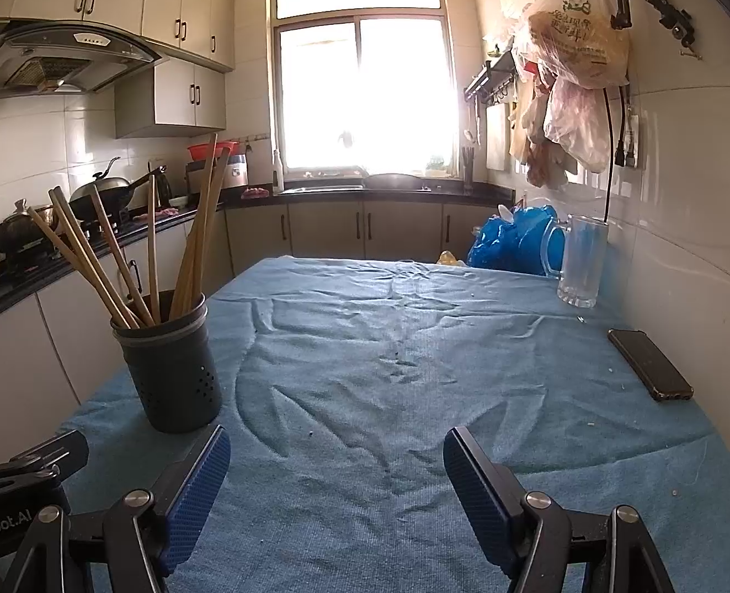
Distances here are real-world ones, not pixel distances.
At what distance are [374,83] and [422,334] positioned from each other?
201.5 cm

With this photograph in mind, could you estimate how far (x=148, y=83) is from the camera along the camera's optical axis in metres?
1.173

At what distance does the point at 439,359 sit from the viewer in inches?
13.75

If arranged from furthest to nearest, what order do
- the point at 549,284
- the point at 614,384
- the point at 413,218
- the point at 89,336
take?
the point at 413,218 → the point at 89,336 → the point at 549,284 → the point at 614,384

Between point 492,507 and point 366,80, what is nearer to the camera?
point 492,507

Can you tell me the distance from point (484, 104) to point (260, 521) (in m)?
1.996

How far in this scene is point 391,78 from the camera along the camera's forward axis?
181.8cm

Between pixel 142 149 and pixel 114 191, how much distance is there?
2.533 ft

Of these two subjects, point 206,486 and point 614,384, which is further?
point 614,384

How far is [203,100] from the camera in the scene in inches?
64.05

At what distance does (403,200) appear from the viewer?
4.958 ft

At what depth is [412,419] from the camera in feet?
0.864

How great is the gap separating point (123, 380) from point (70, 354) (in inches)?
28.25

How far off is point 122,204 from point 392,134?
1.573m

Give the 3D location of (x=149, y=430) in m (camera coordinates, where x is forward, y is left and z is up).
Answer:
(0.226, 0.181, -0.109)

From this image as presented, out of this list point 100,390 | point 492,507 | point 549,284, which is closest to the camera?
point 492,507

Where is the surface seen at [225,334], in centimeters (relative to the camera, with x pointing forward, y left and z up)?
(39.1, 17.2, -4.5)

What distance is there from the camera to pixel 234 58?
5.693 ft

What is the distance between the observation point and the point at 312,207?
156.9 cm

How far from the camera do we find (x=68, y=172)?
102.4 centimetres

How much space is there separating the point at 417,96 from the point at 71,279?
2.016m

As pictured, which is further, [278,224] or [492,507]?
[278,224]

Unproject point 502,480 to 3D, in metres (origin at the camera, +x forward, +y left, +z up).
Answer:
(0.079, -0.040, -0.049)
